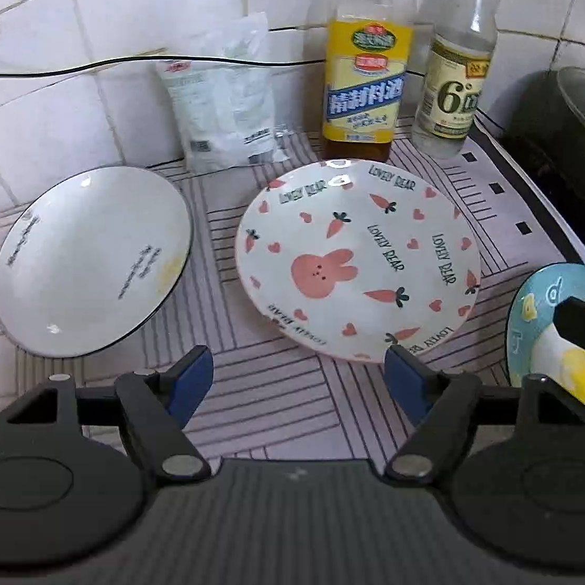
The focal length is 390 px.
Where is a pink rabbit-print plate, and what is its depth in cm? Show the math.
Position in the image: (358, 258)
Edges: (236, 238), (479, 282)
Apparent span = sqrt((479 - 236)^2 + (282 - 238)^2) = 247 px
Actual span: about 19.1 cm
Depth = focal length * actual span / apparent span = 390 * 19.1 / 247 = 30.2 cm
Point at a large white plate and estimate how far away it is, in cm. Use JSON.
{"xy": [96, 253], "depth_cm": 31.8}
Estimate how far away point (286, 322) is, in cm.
27.1
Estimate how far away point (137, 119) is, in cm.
31.2
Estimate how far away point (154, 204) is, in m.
0.320
